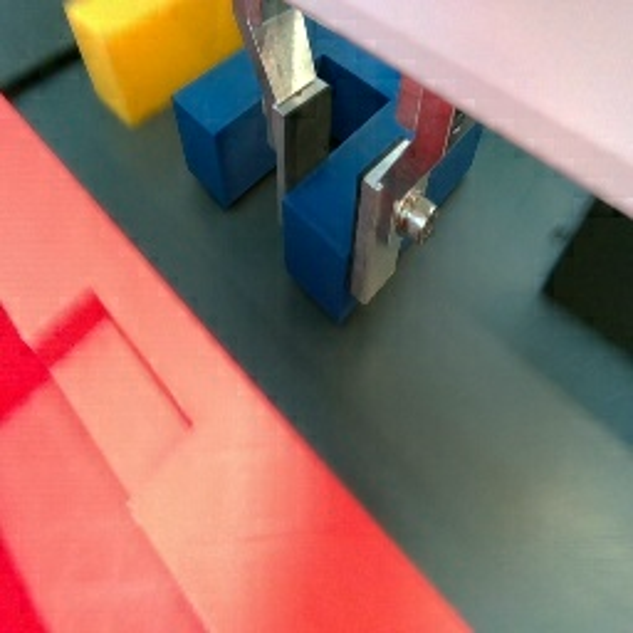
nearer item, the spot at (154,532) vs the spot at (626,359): The spot at (154,532).
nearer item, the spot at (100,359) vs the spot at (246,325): The spot at (100,359).
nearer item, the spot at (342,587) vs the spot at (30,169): The spot at (342,587).
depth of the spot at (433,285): 6.5 inches.
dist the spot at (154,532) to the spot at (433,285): 5.2 inches.
